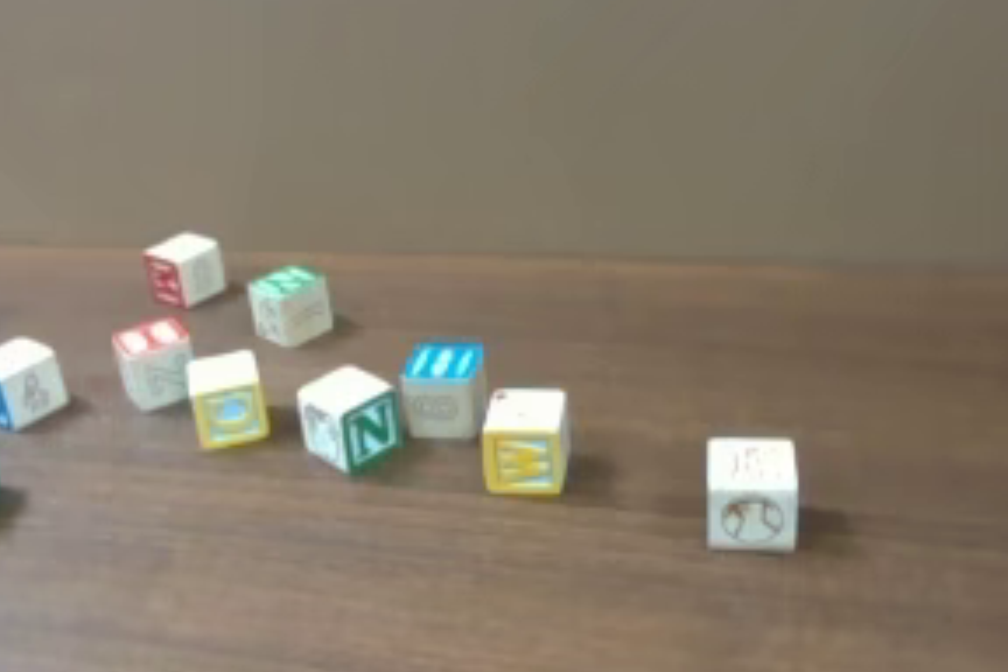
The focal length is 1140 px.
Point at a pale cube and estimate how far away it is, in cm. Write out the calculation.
Pixel: (750, 463)
Endpoints: (752, 439), (752, 547)
Apparent size = 547 - 439 = 108 px
Actual size ≈ 3.8 cm
Distance = focal length * actual size / apparent size = 1140 * 3.8 / 108 = 40.1 cm
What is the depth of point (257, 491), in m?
0.462
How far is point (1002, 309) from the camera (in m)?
0.553
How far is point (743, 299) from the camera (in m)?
0.585
